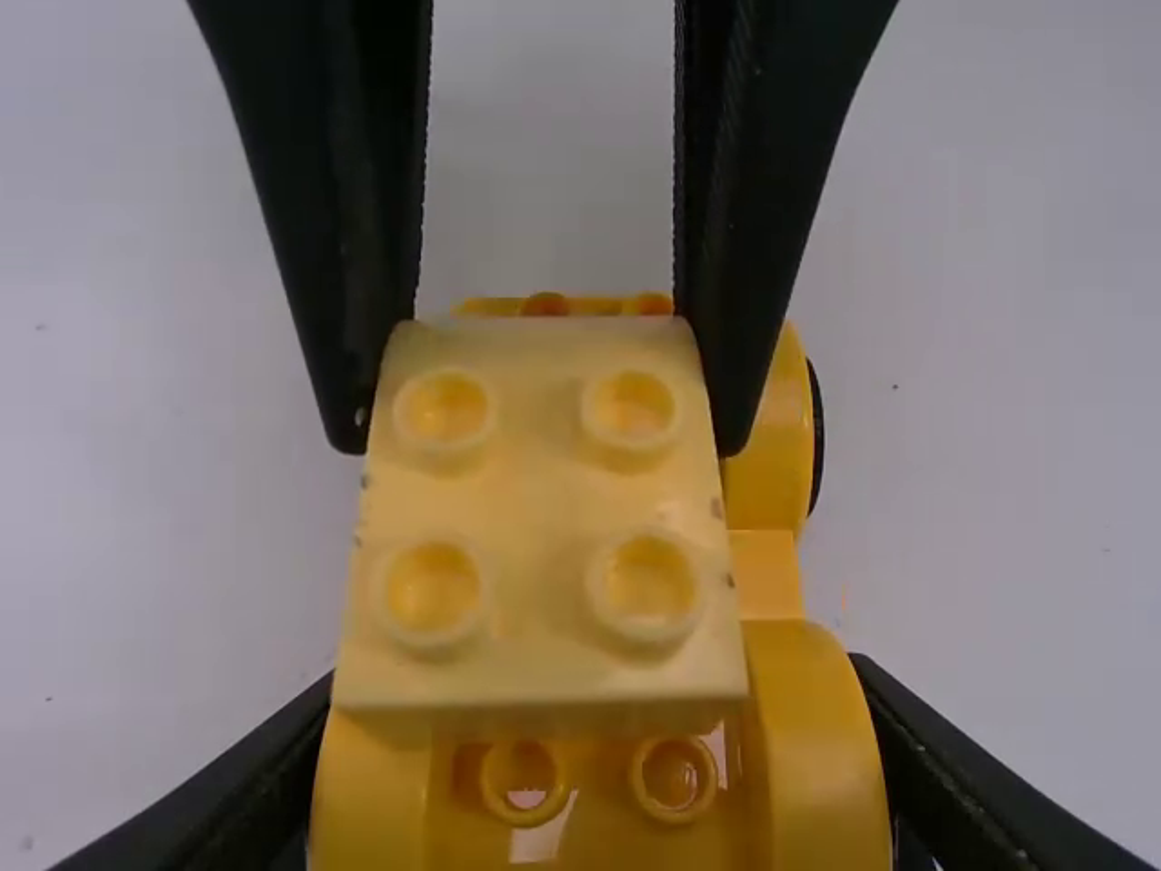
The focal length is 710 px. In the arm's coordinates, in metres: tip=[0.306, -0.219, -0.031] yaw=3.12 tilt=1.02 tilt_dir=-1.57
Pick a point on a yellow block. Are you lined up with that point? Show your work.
Yellow block: at (541, 590)
Spot straight below the gripper: (599, 699)
Gap right in the image ≈ -0.004 m
Gap up in the image ≈ 0.000 m
Image right, in the arm's axes = (cos(yaw), sin(yaw)) = (cos(3.12), sin(3.12)) = (-1.000, 0.022)
Image up, in the arm's axes = (-sin(yaw), cos(yaw)) = (-0.022, -1.000)
Move = gap right × image right + gap up × image up = -0.004 × (-1.000, 0.022) + 0.000 × (-0.022, -1.000) = (0.004, 0.000) m
New position = tip + move = (0.306, -0.219) + (0.004, 0.000) = (0.310, -0.219) m
Distance to move = √(0.004² + 0.000²) = 0.004 m
Lined up (within 0.02 m)? 0.004 < 0.02, so yes
